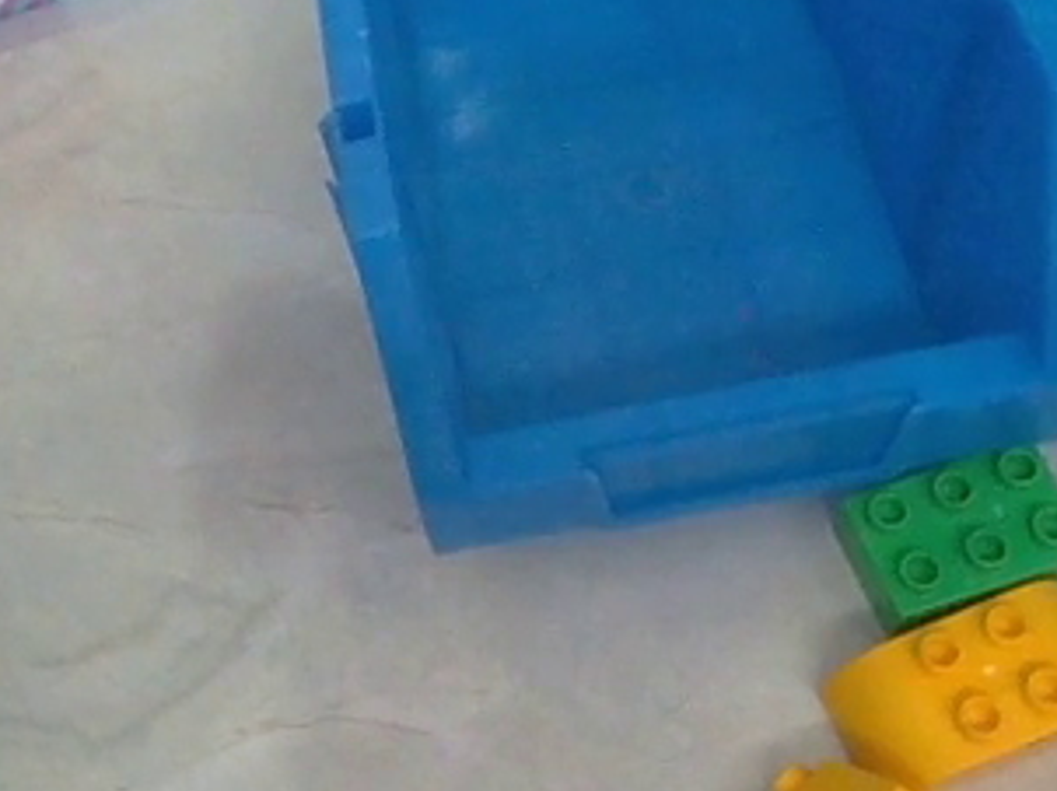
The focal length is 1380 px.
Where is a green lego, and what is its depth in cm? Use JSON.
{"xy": [964, 533], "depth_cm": 32.3}
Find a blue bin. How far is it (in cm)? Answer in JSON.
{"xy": [715, 131], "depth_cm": 41.2}
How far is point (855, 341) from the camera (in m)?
0.371
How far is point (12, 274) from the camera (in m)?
0.449
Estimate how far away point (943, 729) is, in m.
0.302
